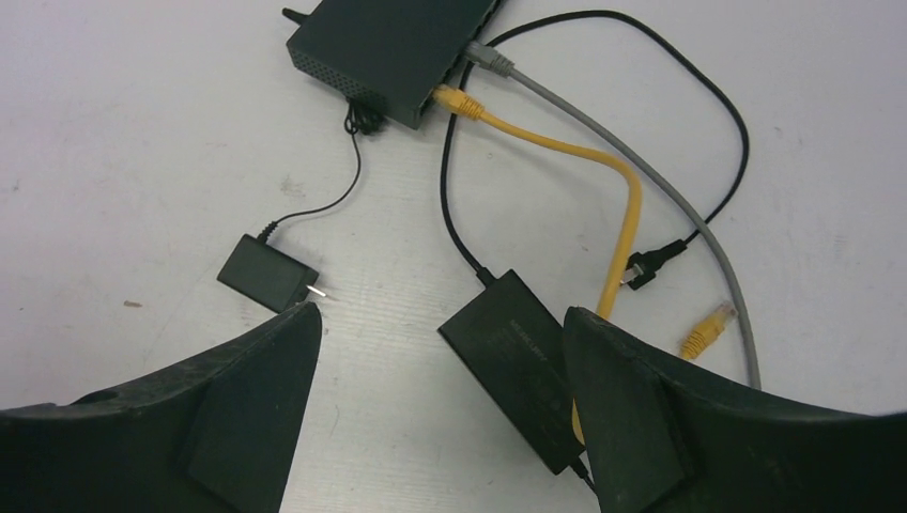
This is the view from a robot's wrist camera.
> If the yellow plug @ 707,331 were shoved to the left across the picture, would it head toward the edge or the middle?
The middle
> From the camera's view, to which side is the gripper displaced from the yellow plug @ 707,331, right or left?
Left
